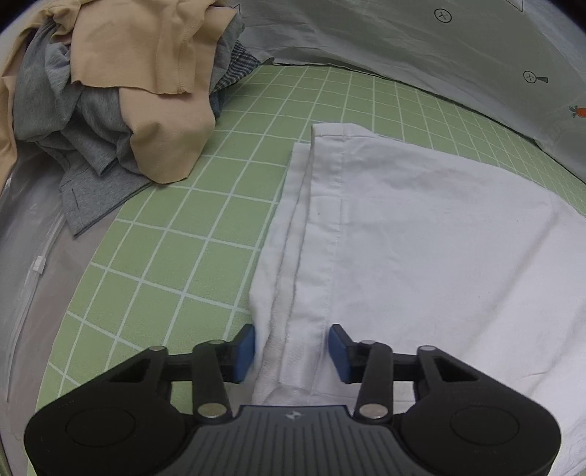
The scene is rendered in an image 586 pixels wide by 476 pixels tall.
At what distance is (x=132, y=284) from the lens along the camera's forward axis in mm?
178

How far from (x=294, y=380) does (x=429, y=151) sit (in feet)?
0.70

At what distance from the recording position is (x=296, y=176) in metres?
0.23

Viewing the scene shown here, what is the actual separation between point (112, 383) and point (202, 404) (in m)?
0.03

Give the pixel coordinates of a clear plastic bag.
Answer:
(29, 256)

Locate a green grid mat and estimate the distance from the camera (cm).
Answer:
(176, 234), 20.0 cm

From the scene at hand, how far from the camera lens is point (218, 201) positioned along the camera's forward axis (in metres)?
0.22

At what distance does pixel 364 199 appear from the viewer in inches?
8.00

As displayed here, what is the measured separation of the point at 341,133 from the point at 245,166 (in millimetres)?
94

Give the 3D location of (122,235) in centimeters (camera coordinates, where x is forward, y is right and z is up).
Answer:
(19.8, -14.5, 2.6)

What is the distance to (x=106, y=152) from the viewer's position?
0.692ft

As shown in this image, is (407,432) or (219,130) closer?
(407,432)

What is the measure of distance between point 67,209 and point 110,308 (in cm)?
12.8

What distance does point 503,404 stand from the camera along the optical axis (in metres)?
0.05

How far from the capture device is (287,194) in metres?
0.22

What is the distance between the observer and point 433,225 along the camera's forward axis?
0.20 m

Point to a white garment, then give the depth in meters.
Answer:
(421, 238), 0.196 meters

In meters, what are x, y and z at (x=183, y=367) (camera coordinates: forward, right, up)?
(0.086, -0.039, -0.036)

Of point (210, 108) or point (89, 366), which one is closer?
point (89, 366)

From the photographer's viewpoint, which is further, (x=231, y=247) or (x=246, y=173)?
(x=246, y=173)
